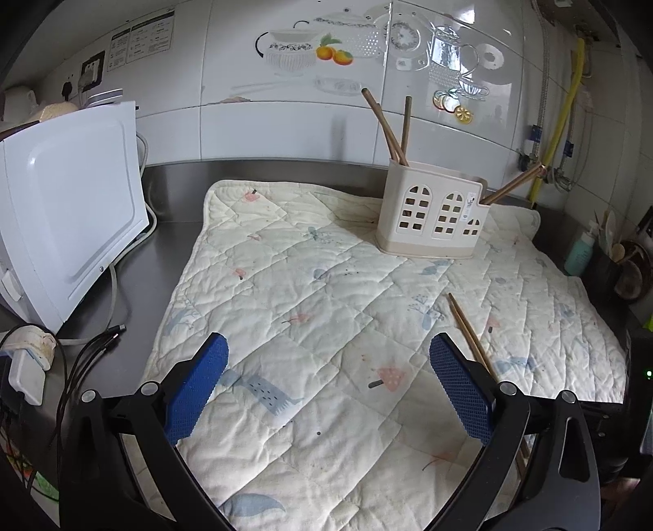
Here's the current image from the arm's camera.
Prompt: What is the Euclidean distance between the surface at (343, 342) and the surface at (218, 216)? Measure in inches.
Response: 12.8 inches

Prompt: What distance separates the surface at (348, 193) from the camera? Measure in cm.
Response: 45.3 centimetres

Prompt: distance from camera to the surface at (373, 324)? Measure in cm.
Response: 26.5 centimetres

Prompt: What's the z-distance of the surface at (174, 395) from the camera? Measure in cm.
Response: 6.3 centimetres

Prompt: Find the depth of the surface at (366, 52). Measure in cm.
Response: 32.3 centimetres

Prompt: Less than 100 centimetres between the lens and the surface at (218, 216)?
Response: Yes

